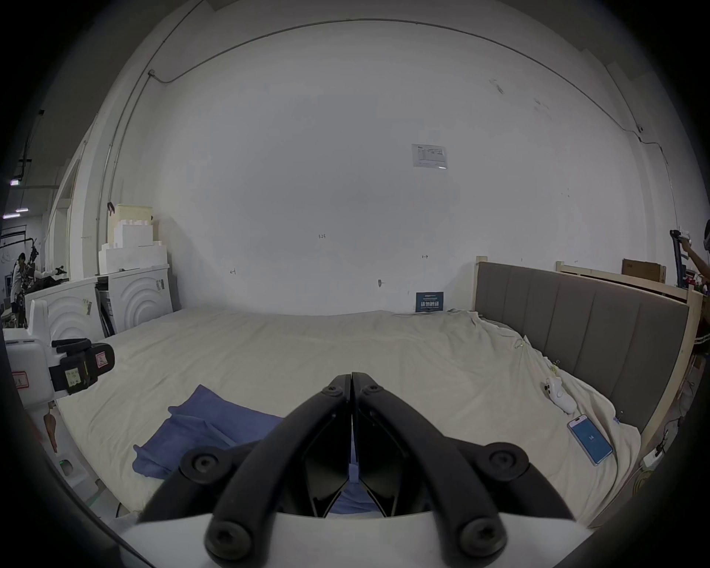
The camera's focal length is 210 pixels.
Depth reading at pixel column 229, row 258? A rough figure will do. Answer: 125 cm
Say whether pixel column 475, row 238 sits closer to the lens than pixel column 265, row 374 does. (Y/N) Answer: N
Give the depth of pixel column 418, row 218 relative to the camera. A rough figure will do. Answer: 115 cm
pixel column 324, row 205 further than 200 cm from cam
(Y/N) Answer: N
Need depth of pixel column 263, row 147 from the camera. A rough figure will do. Answer: 112 cm
what depth is pixel column 314, row 117 at
A rough figure will do. Answer: 107 cm
